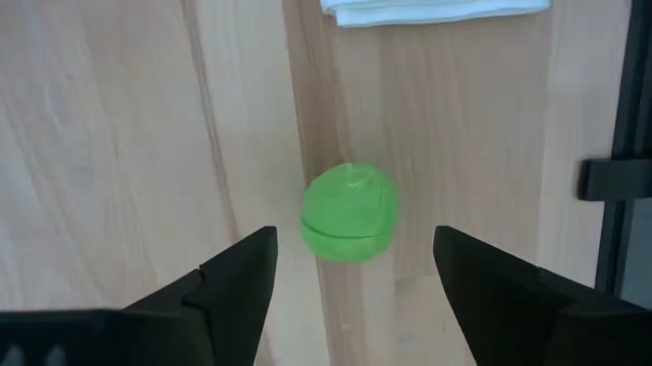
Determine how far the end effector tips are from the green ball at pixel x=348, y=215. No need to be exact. approx. 0.04 m
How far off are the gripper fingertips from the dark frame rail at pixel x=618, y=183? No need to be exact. approx. 0.17 m
